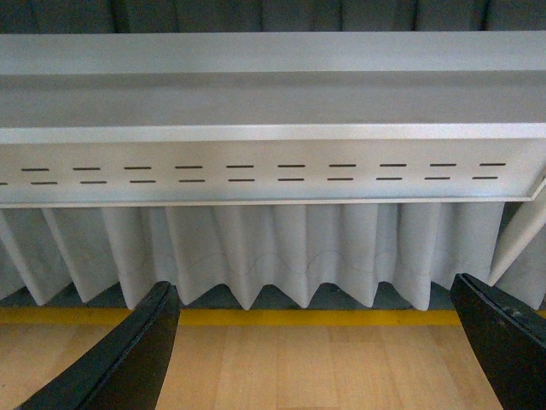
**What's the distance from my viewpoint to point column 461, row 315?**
That's 9.5 centimeters.

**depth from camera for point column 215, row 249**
Somewhere near 81.3 centimeters.

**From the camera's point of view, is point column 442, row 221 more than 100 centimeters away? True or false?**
False

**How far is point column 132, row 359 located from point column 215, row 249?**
Estimated: 74.9 centimeters.

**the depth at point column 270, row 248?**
Point column 270, row 248 sits about 80.2 centimeters away.

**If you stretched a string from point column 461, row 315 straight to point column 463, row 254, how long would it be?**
It's about 73.2 centimeters.

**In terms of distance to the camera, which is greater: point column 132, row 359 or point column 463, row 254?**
Point column 463, row 254, by depth.

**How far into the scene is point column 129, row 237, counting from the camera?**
74.1 centimeters or so.

